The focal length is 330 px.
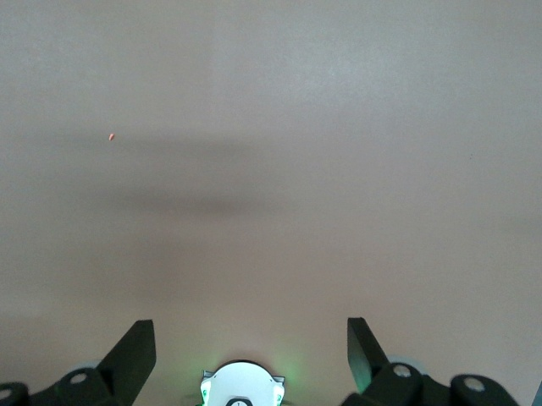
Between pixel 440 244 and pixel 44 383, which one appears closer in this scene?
pixel 440 244

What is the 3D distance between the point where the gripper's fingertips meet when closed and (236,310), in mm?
565

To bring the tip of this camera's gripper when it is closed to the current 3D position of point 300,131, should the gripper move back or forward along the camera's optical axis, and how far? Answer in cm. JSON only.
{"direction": "forward", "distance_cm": 41.7}

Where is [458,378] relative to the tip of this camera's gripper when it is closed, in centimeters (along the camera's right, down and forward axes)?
(6.8, -0.6, -6.4)

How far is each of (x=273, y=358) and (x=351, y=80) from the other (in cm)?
60.2

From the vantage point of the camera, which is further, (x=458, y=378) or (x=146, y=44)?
(x=146, y=44)

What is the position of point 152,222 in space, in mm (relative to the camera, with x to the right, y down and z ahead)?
(-237, 36, 639)

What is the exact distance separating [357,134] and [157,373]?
688 millimetres

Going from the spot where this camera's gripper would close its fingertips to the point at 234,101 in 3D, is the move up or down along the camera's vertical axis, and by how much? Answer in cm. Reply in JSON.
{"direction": "up", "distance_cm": 23.9}

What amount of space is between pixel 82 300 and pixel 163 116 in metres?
0.440

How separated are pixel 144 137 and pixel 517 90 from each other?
655 mm

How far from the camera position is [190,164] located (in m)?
0.602

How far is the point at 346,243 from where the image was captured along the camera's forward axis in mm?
646

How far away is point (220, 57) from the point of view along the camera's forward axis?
54.5 centimetres

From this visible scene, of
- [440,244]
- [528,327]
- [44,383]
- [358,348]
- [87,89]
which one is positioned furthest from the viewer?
[44,383]

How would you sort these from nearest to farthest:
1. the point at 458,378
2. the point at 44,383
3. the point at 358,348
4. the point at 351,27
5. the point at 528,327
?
the point at 458,378
the point at 358,348
the point at 351,27
the point at 528,327
the point at 44,383

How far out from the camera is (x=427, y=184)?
0.608m

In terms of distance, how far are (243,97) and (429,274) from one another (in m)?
0.505

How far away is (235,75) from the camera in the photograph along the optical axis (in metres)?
0.554

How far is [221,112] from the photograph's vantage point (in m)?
0.573

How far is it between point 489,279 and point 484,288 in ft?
0.069

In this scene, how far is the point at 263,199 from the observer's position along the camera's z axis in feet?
2.037

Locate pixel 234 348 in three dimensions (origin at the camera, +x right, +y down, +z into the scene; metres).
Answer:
(-0.087, 0.324, 0.730)

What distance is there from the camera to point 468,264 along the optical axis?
0.657 meters

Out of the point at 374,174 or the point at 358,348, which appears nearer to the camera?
the point at 358,348

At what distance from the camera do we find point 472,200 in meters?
0.615

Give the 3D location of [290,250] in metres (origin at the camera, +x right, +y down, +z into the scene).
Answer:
(0.034, 0.093, 0.653)
